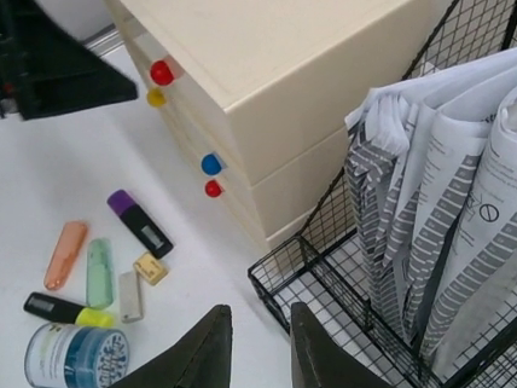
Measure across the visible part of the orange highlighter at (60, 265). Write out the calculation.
Actual span: about 8.4 cm
Opposite edges: (50, 289), (79, 221)
Apparent span = sqrt((79 - 50)^2 + (289 - 221)^2) = 74 px
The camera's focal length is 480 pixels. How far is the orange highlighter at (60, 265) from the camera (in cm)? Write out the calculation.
Distance from the camera = focal length * actual span / apparent span = 480 * 8.4 / 74 = 54.5 cm
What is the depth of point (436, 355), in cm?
36.5
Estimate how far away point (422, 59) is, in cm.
36.2
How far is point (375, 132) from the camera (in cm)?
26.9
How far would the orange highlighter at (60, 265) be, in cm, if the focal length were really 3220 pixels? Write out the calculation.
Distance from the camera = focal length * actual span / apparent span = 3220 * 8.4 / 74 = 365.5 cm
